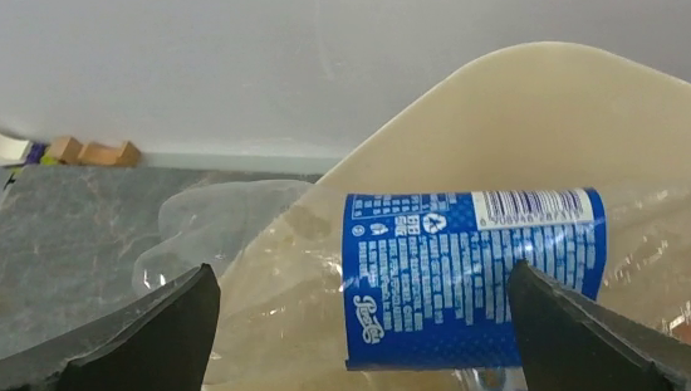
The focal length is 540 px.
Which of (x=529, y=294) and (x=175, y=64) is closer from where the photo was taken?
(x=529, y=294)

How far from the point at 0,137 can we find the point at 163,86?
1.149 feet

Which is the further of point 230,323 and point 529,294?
point 230,323

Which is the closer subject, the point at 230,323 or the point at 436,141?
the point at 230,323

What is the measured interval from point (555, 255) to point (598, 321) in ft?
0.217

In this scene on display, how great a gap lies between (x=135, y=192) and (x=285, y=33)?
0.316m

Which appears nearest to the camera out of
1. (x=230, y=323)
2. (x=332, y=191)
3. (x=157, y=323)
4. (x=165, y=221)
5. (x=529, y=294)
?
(x=157, y=323)

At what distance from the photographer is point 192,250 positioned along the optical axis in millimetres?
583

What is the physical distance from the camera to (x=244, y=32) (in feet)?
1.541

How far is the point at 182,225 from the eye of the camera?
1.991 ft

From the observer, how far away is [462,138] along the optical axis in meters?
0.253

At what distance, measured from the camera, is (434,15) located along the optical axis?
398 millimetres

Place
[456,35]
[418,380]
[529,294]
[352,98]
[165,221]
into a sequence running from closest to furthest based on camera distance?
[529,294], [418,380], [456,35], [352,98], [165,221]

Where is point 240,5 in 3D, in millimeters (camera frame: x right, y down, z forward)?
(-84, -152, 444)

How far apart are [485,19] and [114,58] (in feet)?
1.218

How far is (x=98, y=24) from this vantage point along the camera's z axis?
1.693 feet

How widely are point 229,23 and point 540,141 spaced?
305 mm

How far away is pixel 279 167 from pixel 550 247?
0.465 m

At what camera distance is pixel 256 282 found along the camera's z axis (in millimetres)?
208

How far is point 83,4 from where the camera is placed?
0.496 metres

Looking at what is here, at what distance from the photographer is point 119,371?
0.298ft

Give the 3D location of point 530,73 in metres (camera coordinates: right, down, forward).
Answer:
(0.080, -0.052, 0.233)

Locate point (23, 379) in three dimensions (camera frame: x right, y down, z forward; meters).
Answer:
(-0.042, 0.024, 0.071)
